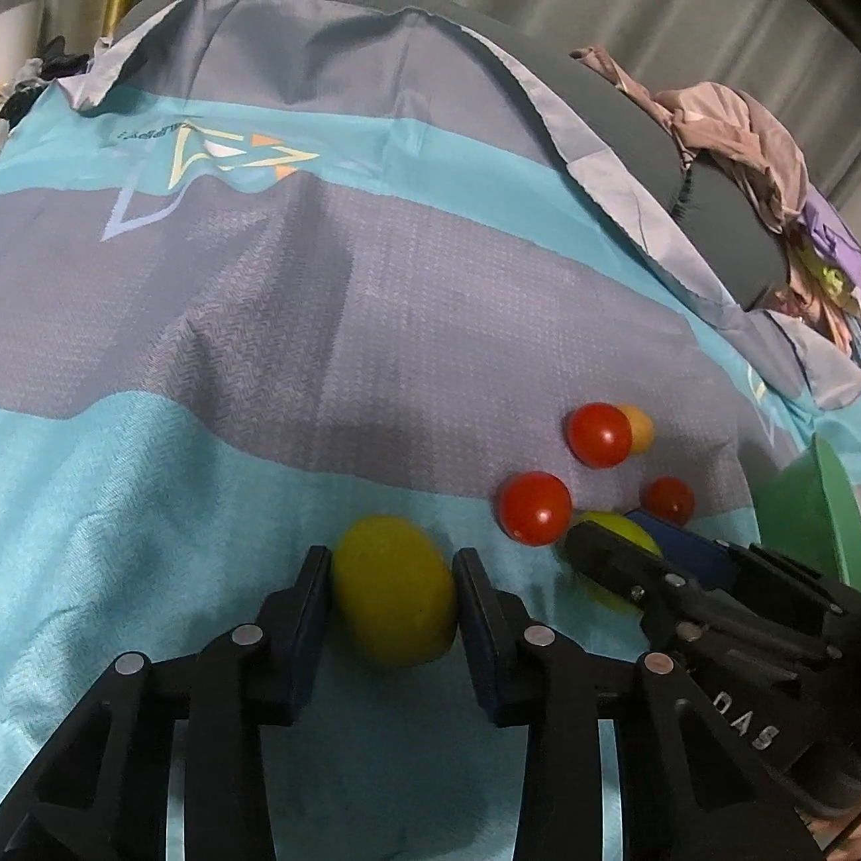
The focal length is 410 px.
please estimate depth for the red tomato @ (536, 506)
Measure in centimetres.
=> Close to 13.7 cm.
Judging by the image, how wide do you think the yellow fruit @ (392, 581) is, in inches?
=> I'd estimate 1.2 in.
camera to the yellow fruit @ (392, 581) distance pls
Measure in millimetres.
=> I'd say 99 mm.
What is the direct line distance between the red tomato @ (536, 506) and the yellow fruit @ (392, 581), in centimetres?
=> Roughly 6.4 cm in a straight line.
